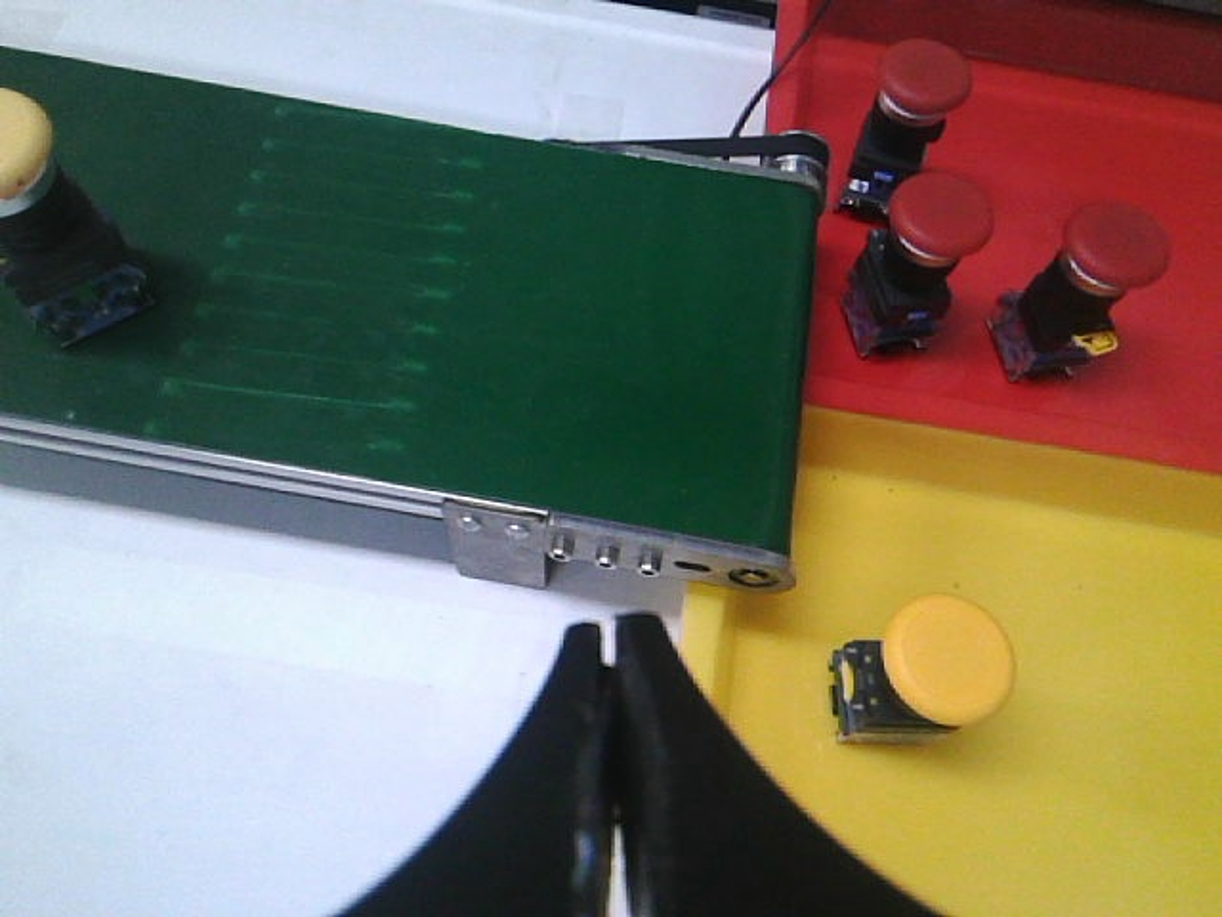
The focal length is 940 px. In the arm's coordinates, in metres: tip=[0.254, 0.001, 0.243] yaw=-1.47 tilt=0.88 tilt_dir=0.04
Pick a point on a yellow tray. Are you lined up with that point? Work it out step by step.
Yellow tray: at (1108, 767)
Where the gripper would land if lowered straight down: (579, 874)
Error right in the picture ≈ 0.186 m
Error up in the picture ≈ 0.033 m
Picture right, in the arm's axes = (cos(yaw), sin(yaw)) = (cos(-1.47), sin(-1.47)) = (0.101, -0.995)
Picture up, in the arm's axes = (-sin(yaw), cos(yaw)) = (0.995, 0.101)
Move = error right · picture right + error up · picture up = 0.186 · (0.101, -0.995) + 0.033 · (0.995, 0.101) = (0.052, -0.182) m
Target = tip + move = (0.254, 0.001) + (0.052, -0.182) = (0.306, -0.181) m
Distance to move = √(0.052² + (-0.182)²) = 0.189 m
Lined up (within 0.02 m)? 0.189 ≥ 0.02, so no
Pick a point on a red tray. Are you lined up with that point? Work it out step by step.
Red tray: at (1070, 411)
Where the gripper would land if lowered straight down: (579, 874)
Error right in the picture ≈ 0.205 m
Error up in the picture ≈ 0.174 m
Picture right, in the arm's axes = (cos(yaw), sin(yaw)) = (cos(-1.47), sin(-1.47)) = (0.101, -0.995)
Picture up, in the arm's axes = (-sin(yaw), cos(yaw)) = (0.995, 0.101)
Move = error right · picture right + error up · picture up = 0.205 · (0.101, -0.995) + 0.174 · (0.995, 0.101) = (0.194, -0.186) m
Target = tip + move = (0.254, 0.001) + (0.194, -0.186) = (0.448, -0.185) m
Distance to move = √(0.194² + (-0.186)²) = 0.269 m
Lined up (within 0.02 m)? 0.269 ≥ 0.02, so no
